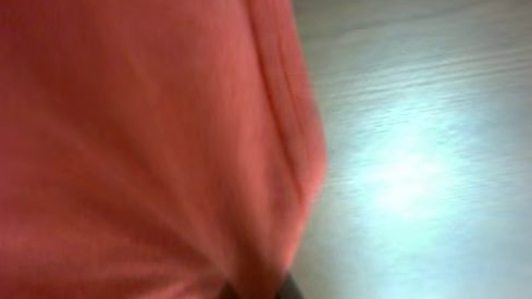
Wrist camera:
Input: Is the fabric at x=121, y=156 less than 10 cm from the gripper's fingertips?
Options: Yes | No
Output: Yes
